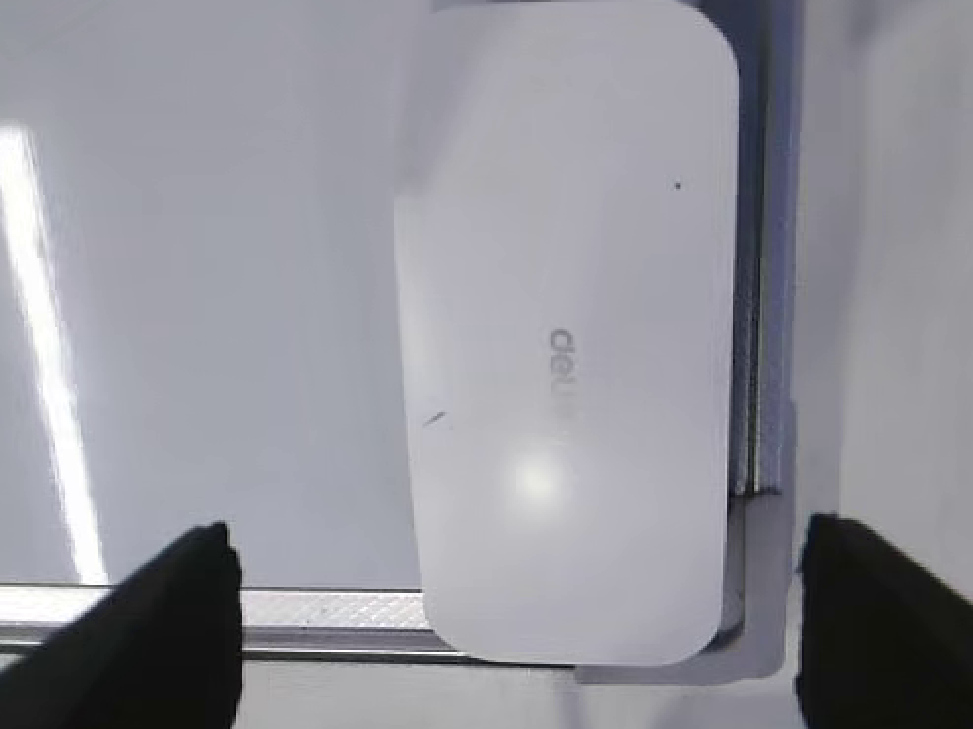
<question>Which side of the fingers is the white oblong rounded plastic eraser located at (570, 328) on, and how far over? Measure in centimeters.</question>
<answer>right 1.1 cm</answer>
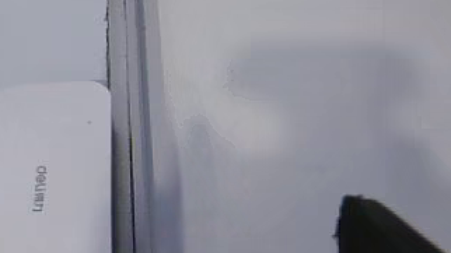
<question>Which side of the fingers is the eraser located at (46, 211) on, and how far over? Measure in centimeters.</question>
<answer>left 4.5 cm</answer>
